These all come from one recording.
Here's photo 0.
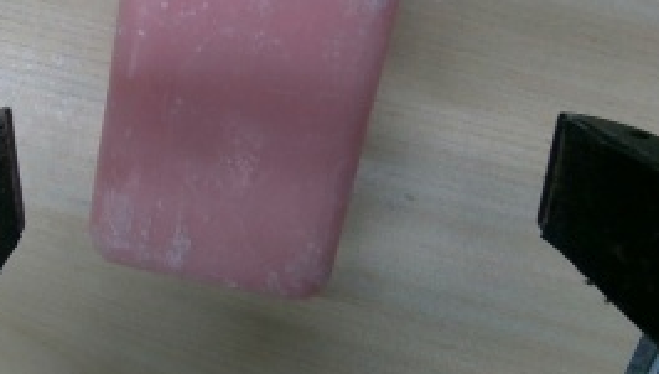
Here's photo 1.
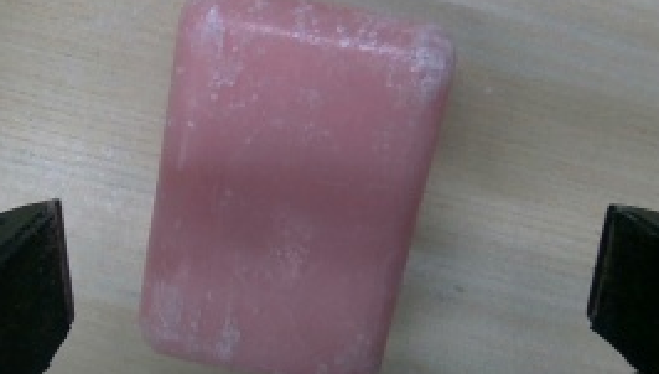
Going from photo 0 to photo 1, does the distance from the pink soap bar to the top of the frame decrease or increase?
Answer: increase
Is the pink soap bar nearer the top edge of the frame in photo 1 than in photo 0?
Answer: no
